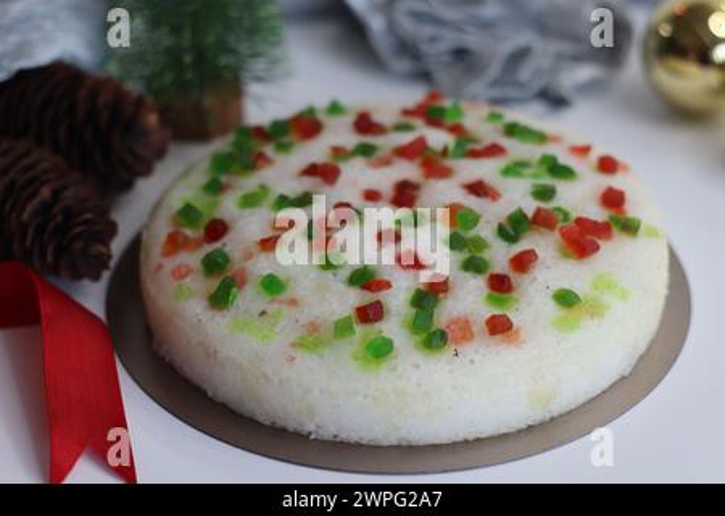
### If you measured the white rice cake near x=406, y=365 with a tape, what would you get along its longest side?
17.8 centimeters.

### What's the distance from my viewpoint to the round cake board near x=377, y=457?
55.5 centimeters.

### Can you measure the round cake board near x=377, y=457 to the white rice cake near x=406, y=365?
3.2 centimeters.

